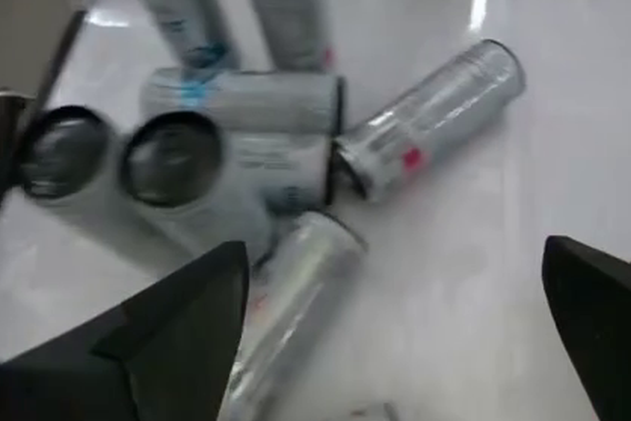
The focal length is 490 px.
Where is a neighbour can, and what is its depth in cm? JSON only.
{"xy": [67, 154], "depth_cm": 24.5}
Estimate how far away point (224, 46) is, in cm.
41.2
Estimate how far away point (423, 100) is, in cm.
36.5
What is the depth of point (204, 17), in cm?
37.7
